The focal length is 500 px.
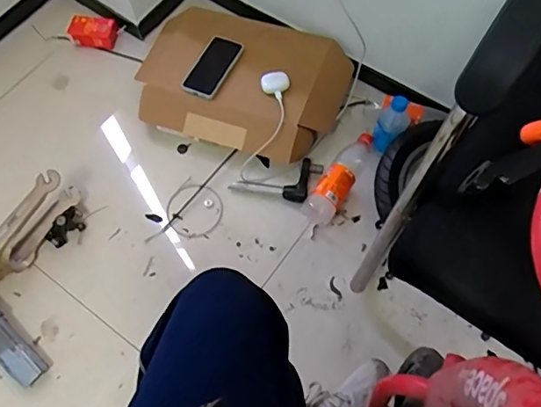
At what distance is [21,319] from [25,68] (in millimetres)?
613

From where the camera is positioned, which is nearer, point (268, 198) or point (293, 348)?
point (293, 348)

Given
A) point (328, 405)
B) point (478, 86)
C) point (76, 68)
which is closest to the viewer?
point (478, 86)

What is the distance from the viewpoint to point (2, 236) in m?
0.953

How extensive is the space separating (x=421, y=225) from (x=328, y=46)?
706 mm

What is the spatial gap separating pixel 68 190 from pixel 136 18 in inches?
18.84

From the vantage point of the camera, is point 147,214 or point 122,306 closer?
point 122,306

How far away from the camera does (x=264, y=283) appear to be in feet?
3.333

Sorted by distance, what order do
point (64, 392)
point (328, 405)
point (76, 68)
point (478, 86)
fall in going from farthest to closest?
point (76, 68) > point (64, 392) > point (328, 405) > point (478, 86)

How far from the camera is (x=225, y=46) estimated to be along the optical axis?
113.6 cm

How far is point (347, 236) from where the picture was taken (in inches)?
40.58

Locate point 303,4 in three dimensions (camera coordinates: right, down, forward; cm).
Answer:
(10.5, -63.1, 158.1)

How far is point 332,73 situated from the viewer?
1.117m

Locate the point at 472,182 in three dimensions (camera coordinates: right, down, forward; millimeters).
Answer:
(216, -23, 533)

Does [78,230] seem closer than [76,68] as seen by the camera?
Yes

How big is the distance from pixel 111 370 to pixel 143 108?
0.565 metres

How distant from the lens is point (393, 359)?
92.0 centimetres

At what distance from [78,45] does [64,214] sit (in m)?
0.486

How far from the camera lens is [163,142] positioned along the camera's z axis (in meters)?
1.155

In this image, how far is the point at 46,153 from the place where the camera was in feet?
4.962

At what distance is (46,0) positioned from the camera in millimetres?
1298

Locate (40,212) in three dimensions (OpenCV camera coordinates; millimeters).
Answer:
(-469, 18, 1010)

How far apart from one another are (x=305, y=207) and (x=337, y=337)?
0.852 ft
